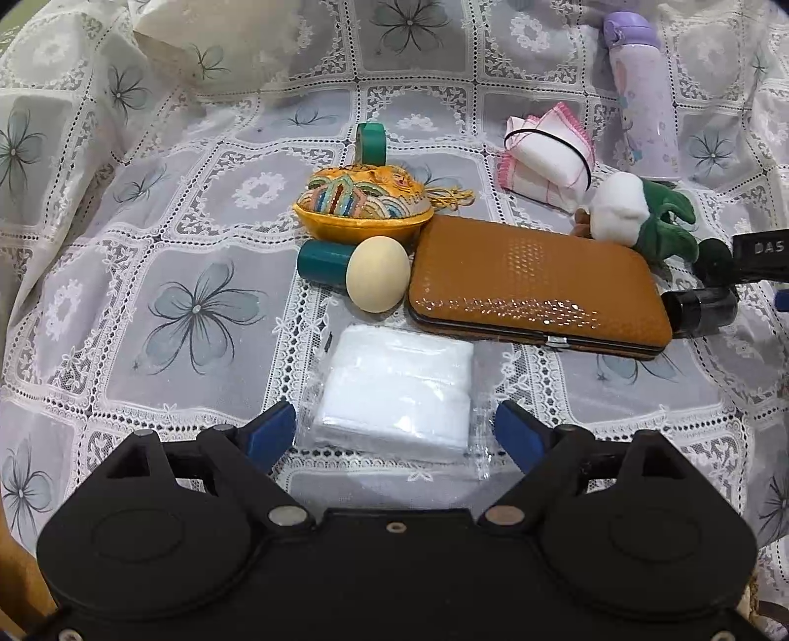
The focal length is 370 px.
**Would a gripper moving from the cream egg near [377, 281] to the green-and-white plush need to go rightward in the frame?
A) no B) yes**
B

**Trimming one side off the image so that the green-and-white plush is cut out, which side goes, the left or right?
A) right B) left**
A

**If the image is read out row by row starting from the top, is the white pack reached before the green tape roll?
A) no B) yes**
A

